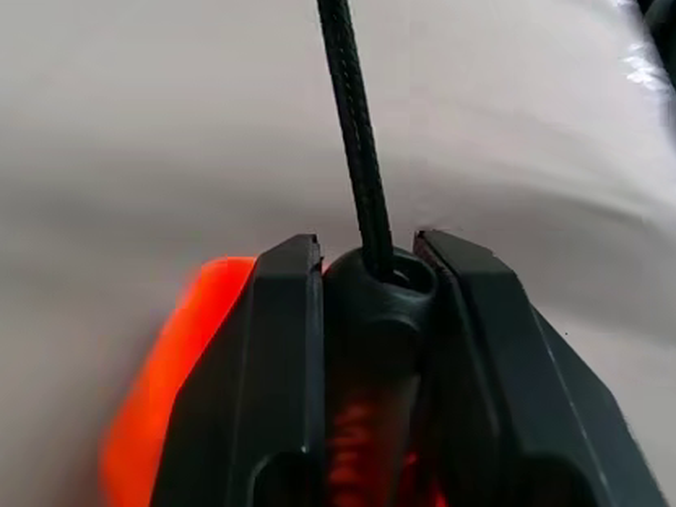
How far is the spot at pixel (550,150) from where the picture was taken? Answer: Roughly 36.0 cm
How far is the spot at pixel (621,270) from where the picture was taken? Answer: Roughly 30.4 cm
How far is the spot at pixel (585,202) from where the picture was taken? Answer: Roughly 33.5 cm
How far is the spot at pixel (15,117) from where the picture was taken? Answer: Roughly 29.9 cm
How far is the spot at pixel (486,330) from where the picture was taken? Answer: Roughly 7.2 cm
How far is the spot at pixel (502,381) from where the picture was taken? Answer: Roughly 6.6 cm
